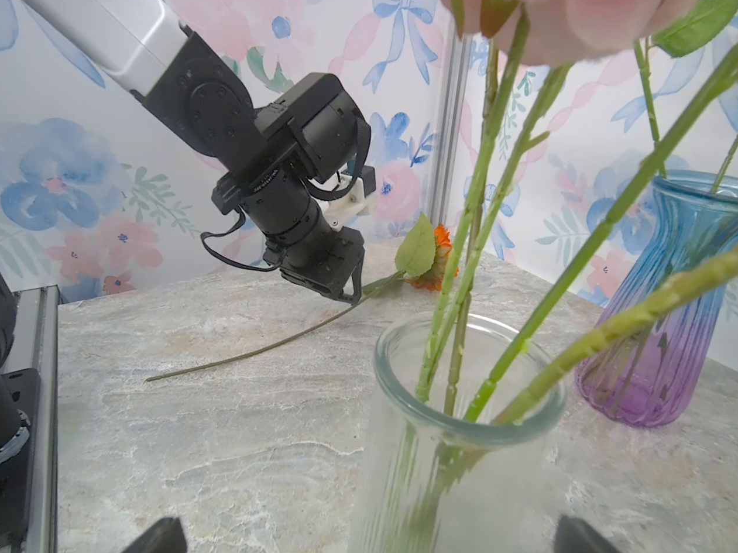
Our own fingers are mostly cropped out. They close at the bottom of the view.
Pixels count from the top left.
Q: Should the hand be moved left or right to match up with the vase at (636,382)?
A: right
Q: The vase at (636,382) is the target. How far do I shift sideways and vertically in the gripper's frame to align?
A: right by 10.6 inches, down by 5.8 inches
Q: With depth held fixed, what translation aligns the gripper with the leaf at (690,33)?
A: right by 9.4 inches, up by 5.1 inches
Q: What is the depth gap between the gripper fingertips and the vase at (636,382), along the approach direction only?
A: 10.2 inches
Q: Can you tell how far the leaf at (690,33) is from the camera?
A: 11.3 inches
